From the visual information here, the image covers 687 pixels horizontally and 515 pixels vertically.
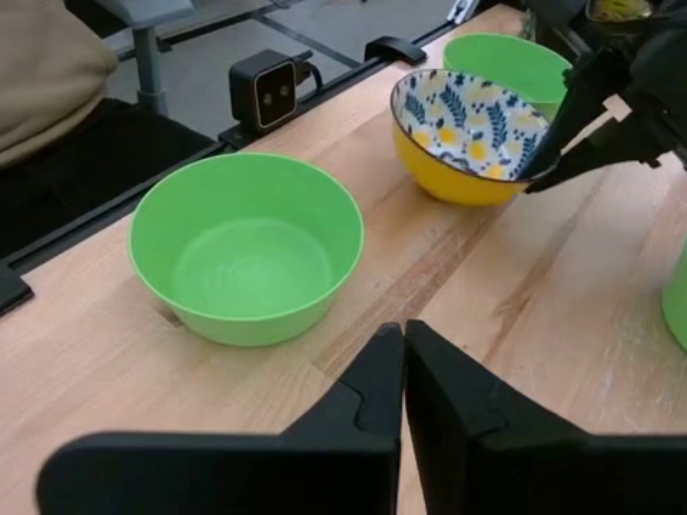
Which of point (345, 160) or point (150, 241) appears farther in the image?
point (345, 160)

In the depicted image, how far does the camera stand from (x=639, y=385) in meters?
0.25

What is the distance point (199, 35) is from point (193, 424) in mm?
2118

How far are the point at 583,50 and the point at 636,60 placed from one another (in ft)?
0.16

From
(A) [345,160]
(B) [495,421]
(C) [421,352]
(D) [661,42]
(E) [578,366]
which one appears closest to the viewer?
(B) [495,421]

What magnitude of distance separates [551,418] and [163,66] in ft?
6.68

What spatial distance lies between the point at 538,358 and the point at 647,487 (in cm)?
24.3

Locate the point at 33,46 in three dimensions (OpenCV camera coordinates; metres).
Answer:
(-0.287, -0.196, 0.426)

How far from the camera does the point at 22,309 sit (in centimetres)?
24.6

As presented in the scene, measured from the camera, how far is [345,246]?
26.6cm

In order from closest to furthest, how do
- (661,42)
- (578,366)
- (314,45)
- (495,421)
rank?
(495,421), (661,42), (578,366), (314,45)

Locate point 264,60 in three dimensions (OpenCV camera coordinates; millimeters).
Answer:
(-57, -140, 329)

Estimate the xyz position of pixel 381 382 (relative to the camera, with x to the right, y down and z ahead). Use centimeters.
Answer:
(0.6, 2.0, 7.3)

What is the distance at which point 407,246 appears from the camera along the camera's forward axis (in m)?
0.30

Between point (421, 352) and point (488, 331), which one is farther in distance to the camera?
point (488, 331)

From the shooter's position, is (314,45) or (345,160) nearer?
(345,160)

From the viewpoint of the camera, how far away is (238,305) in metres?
0.26

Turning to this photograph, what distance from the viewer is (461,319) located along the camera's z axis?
0.27m

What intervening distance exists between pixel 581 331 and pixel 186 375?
0.22 m

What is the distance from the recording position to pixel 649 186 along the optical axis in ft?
1.20

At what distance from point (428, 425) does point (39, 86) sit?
0.51 metres

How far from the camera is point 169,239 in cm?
26.0

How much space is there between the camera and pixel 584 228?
329 mm
